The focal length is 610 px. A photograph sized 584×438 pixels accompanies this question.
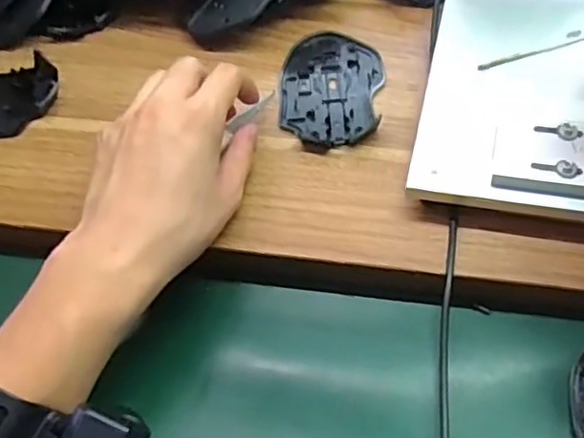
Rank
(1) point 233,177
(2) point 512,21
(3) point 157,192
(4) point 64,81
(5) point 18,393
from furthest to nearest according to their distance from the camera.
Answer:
(4) point 64,81 → (2) point 512,21 → (1) point 233,177 → (3) point 157,192 → (5) point 18,393

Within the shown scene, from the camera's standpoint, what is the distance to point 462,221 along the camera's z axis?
361 millimetres

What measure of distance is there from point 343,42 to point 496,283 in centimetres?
23.0

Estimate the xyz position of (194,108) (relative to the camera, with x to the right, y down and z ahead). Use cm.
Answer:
(-5.2, -6.1, 35.1)

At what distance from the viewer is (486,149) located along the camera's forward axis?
14.21 inches

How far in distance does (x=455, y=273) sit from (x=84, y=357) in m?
0.202

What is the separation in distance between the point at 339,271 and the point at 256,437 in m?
0.102

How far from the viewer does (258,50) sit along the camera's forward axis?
1.568 feet

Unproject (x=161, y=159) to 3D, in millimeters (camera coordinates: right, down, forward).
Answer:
(-69, -32, 344)

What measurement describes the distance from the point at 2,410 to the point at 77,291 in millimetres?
61

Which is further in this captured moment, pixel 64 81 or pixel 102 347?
pixel 64 81

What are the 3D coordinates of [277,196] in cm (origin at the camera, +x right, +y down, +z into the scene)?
(-0.8, -1.4, 39.7)

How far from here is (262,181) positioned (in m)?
0.406

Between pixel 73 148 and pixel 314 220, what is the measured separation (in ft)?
0.616

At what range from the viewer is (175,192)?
1.125ft

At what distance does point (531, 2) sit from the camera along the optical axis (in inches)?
17.61

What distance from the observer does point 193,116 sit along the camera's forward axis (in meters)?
0.349

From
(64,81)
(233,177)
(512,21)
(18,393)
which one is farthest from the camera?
(64,81)

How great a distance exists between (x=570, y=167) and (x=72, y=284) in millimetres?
272

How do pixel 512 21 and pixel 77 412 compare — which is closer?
pixel 77 412

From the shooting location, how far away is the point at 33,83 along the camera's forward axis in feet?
1.553

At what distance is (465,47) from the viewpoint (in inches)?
16.67

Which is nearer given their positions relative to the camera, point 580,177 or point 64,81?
point 580,177
